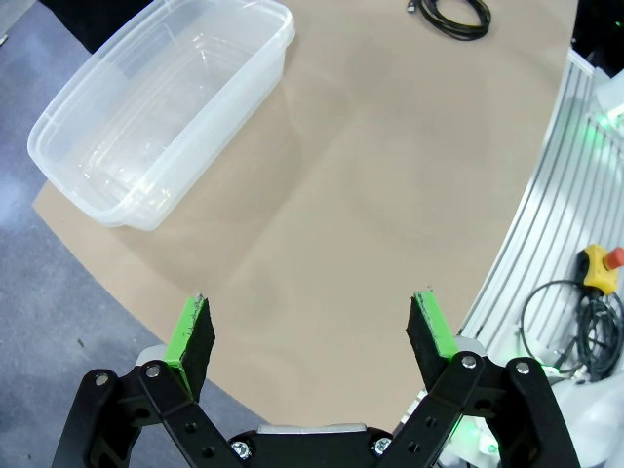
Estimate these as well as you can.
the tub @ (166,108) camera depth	44.9 centimeters
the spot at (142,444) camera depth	116.1 centimeters
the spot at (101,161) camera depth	42.6 centimeters
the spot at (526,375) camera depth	8.7 centimeters
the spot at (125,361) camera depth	122.8 centimeters
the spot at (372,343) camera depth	39.0 centimeters
